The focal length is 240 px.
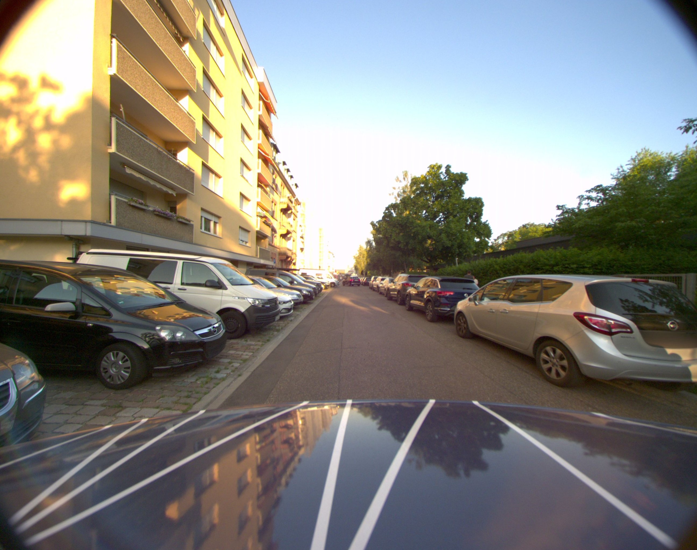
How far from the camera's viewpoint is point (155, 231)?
1053 centimetres

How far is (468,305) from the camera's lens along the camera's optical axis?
593 centimetres

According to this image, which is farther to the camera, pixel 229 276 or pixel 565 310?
pixel 229 276

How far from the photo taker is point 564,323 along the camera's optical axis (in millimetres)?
3312

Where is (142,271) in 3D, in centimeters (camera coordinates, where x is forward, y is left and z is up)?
(585, 496, 14)

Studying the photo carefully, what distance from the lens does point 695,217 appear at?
878cm

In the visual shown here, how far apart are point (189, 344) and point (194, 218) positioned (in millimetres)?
12553

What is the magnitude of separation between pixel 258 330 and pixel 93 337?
3064 mm

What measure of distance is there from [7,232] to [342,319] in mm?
10682

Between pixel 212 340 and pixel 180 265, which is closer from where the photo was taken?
pixel 212 340

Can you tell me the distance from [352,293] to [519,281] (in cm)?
1291

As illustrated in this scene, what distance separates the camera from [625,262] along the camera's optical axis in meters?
8.84

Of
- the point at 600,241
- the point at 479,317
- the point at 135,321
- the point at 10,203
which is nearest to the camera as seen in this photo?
the point at 135,321

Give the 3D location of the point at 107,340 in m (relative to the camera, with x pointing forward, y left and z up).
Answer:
(3.17, 3.14, -0.81)

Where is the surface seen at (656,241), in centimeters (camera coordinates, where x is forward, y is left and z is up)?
(1107, -1386, 165)

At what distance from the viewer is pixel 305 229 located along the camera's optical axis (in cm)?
4248

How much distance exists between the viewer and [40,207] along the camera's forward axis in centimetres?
807

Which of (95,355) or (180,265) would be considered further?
(180,265)

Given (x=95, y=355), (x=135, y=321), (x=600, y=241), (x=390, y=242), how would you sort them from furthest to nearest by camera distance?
(x=390, y=242) > (x=600, y=241) > (x=135, y=321) > (x=95, y=355)

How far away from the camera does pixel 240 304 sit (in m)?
5.78

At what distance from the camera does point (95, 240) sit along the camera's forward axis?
7.71m

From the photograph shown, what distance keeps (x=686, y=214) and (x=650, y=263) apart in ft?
8.31

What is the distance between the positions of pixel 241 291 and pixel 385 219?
20701 mm
